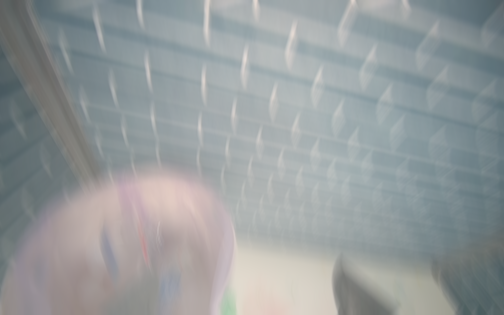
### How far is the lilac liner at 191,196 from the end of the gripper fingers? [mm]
282 mm.

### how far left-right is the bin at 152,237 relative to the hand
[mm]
Left: 193 mm.

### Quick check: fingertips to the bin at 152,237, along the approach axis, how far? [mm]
219 mm.

